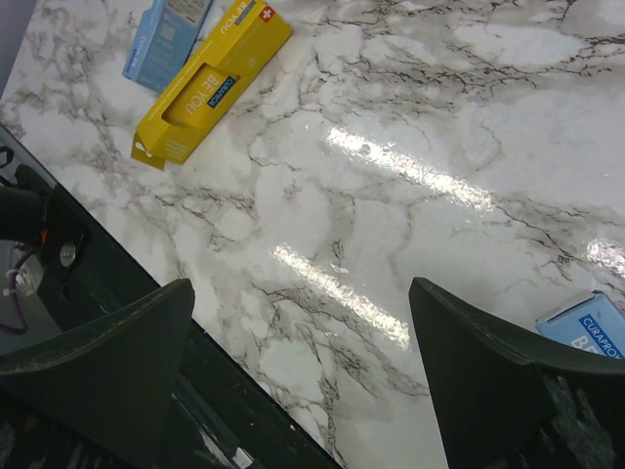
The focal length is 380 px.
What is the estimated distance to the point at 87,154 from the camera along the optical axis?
45.0 cm

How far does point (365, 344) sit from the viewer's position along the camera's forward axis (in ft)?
0.85

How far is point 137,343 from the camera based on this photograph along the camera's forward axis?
0.10 m

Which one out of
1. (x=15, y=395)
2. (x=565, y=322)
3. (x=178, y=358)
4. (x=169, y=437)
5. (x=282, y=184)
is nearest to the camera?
(x=15, y=395)

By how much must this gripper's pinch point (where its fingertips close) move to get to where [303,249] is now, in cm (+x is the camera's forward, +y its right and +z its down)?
(14.1, -0.3, -1.0)

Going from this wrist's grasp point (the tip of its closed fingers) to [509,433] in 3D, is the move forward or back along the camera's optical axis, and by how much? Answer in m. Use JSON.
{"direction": "back", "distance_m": 0.076}

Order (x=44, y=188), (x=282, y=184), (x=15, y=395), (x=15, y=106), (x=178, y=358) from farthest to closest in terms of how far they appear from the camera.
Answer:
(x=15, y=106), (x=44, y=188), (x=282, y=184), (x=178, y=358), (x=15, y=395)

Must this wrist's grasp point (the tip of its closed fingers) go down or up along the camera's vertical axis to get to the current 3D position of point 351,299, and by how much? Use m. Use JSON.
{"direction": "down", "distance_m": 0.024}

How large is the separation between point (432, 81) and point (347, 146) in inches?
2.81

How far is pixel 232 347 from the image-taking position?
0.31 meters

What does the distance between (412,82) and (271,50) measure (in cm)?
12.7

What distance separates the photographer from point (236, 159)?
0.33 meters

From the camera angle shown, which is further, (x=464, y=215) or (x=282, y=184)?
(x=282, y=184)

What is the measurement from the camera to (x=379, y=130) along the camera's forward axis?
0.27m

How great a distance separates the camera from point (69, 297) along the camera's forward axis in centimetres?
42.8

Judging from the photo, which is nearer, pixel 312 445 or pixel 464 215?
pixel 464 215

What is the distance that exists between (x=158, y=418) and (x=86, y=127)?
45.1 centimetres

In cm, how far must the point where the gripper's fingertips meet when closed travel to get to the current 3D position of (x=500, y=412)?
8.6

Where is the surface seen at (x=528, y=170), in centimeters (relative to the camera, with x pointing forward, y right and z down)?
(22.2, 12.4, -3.8)

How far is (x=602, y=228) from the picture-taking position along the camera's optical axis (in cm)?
20.1

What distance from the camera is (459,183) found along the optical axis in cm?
24.0

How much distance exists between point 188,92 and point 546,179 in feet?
0.92

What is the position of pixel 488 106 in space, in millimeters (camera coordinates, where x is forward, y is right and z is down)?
(236, 108, -81)

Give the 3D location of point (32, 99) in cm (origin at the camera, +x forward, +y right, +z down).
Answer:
(53.5, -39.9, -19.4)

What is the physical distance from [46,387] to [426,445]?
0.738 ft

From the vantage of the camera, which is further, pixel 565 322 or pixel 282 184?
pixel 282 184

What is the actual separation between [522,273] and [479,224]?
1.46 inches
